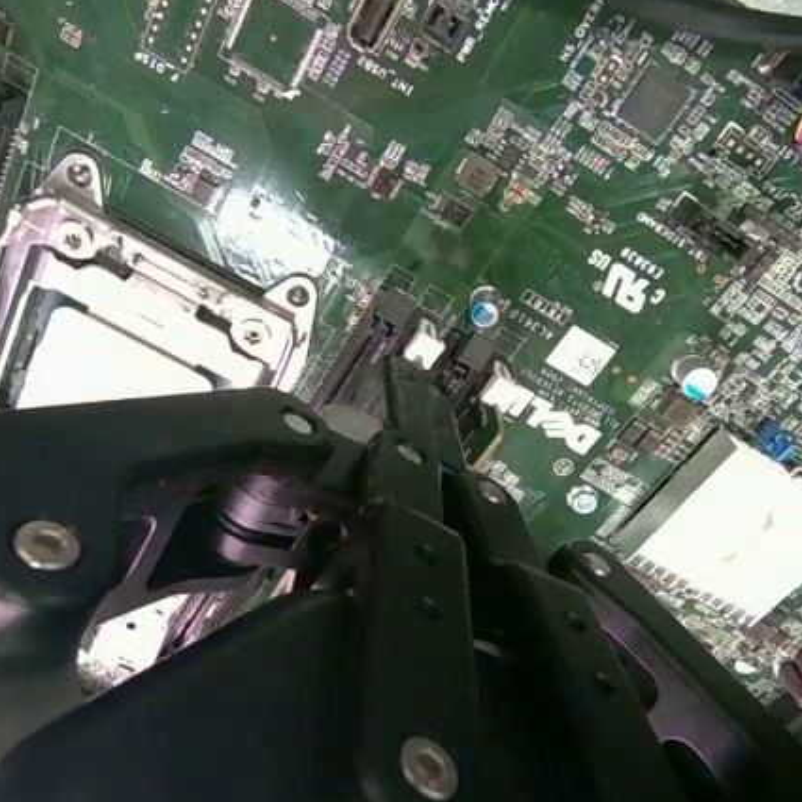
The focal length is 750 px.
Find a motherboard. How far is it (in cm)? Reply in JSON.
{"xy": [544, 199], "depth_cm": 16.4}
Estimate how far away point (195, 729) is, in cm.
6.6
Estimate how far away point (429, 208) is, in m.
0.167
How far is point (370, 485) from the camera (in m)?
0.114
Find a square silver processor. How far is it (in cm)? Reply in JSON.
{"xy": [736, 525], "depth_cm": 19.0}
